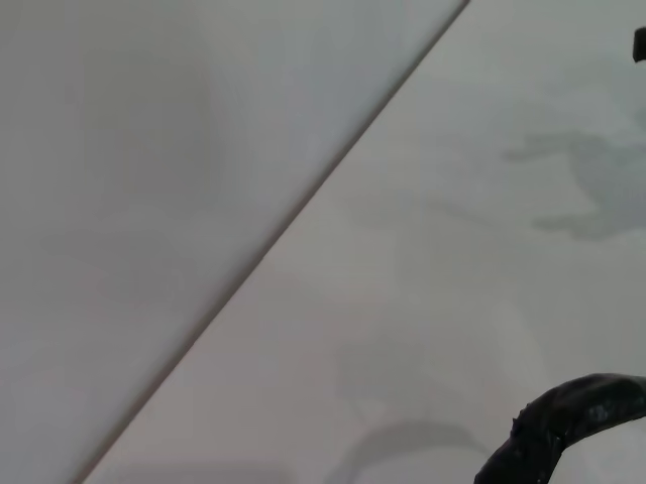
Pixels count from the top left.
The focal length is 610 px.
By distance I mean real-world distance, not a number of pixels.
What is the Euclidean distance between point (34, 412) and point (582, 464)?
approx. 27.9 cm

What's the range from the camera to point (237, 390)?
approx. 36.5 cm

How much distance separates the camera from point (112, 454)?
approx. 34.6 cm

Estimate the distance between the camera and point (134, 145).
approx. 27.4 cm

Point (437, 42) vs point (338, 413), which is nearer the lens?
point (338, 413)

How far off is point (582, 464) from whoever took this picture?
approx. 33.0 cm

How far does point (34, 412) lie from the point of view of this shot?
approx. 29.1 cm

